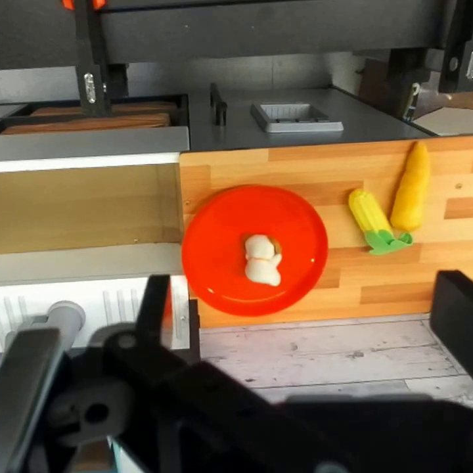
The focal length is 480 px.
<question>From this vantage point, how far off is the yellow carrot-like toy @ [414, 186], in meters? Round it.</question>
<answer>0.57 meters</answer>
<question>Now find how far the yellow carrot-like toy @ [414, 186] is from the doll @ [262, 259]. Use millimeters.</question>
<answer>198 millimeters</answer>
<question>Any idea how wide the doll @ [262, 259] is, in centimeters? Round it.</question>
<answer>4 centimeters</answer>
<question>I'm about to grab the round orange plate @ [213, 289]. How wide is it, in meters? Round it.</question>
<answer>0.19 meters</answer>
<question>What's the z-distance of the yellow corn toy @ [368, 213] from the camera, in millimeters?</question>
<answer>574 millimeters</answer>
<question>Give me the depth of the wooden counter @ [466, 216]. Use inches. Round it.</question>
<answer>24 inches</answer>
